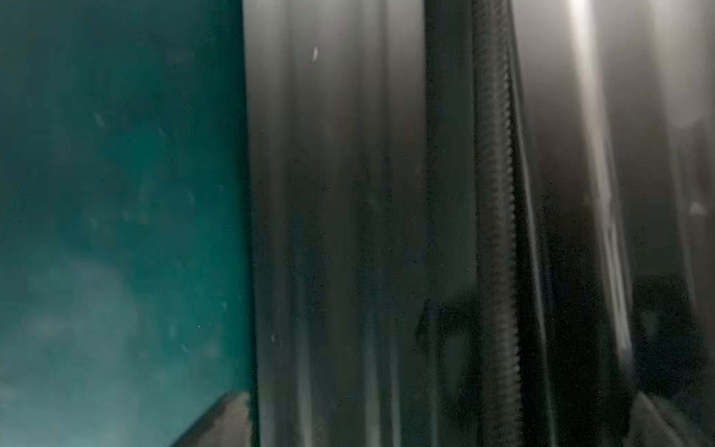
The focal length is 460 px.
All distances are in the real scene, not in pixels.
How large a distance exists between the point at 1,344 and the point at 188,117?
2.73 inches

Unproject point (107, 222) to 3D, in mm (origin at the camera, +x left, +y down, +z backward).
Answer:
(67, -1, -145)

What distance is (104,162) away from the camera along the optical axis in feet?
0.470

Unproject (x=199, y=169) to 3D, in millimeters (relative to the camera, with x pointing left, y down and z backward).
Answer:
(48, -17, -156)

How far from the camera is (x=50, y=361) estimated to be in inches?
5.48

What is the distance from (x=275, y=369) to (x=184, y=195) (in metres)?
0.057

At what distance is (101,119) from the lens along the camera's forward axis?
142 millimetres

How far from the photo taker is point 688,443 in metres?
0.075

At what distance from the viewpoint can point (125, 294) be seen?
0.149m

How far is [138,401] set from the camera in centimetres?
15.3

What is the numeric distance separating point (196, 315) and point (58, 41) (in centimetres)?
8.1

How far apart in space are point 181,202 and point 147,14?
54mm

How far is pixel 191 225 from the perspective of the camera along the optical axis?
0.156 m

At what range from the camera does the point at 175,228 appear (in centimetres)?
15.4

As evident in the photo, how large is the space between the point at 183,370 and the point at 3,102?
0.083 m

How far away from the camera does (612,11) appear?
0.081m

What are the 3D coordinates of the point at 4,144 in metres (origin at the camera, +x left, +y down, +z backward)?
(0.084, -0.019, -0.129)

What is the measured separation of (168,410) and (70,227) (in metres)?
0.058
